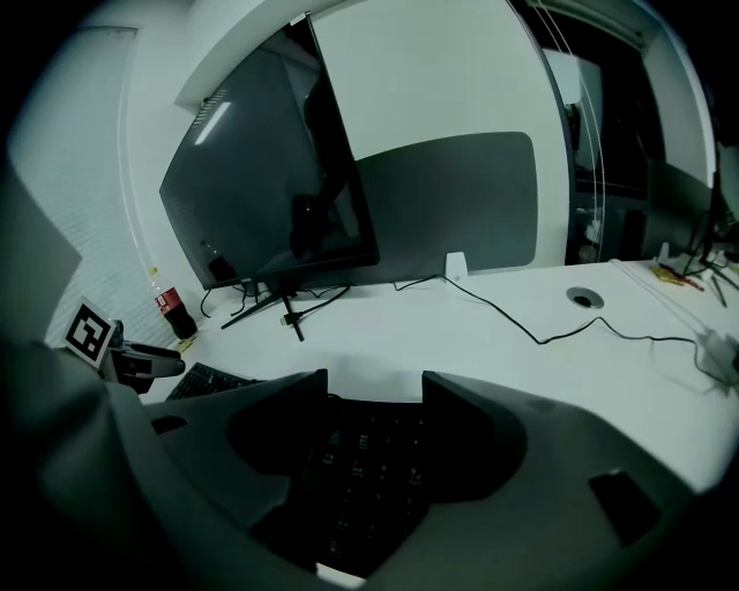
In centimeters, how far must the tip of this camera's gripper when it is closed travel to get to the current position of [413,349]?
12.1

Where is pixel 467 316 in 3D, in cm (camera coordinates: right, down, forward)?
(13.7, 3.8, 23.2)

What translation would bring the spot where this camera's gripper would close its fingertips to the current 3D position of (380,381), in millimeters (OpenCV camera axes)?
(17, 47, 74)

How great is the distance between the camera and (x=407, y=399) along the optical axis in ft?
0.506

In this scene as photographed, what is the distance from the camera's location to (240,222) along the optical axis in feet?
0.835

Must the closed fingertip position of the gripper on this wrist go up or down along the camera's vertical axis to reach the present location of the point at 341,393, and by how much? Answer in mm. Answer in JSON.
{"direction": "down", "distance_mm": 61}

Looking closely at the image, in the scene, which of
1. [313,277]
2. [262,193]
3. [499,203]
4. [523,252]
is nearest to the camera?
[262,193]

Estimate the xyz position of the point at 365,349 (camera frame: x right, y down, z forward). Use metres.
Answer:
(-0.009, 0.080, 0.231)

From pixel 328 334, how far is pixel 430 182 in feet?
0.987

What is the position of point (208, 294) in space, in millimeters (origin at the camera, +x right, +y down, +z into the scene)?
(-692, 18, 584)

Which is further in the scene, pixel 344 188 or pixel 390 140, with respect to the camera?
pixel 390 140

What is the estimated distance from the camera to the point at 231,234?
0.278 metres

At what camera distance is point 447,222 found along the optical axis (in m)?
0.280

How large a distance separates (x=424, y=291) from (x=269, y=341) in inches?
12.12

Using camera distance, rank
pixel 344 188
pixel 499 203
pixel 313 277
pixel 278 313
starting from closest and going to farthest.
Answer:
pixel 344 188, pixel 499 203, pixel 278 313, pixel 313 277

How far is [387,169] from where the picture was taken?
260 mm

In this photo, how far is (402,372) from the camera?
18.5cm

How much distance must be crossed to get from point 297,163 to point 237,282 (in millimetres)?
321

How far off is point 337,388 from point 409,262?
10.19 inches

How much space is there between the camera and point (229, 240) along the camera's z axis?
29.0cm

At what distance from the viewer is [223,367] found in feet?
0.826

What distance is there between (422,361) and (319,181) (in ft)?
0.808

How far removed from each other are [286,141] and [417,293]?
1.019 feet

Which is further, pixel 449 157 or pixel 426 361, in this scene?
pixel 449 157

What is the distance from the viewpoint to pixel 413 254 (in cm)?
33.2

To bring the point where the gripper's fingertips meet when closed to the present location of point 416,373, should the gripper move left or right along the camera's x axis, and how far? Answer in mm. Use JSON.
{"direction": "right", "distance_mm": 56}

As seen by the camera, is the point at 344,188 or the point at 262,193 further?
the point at 262,193
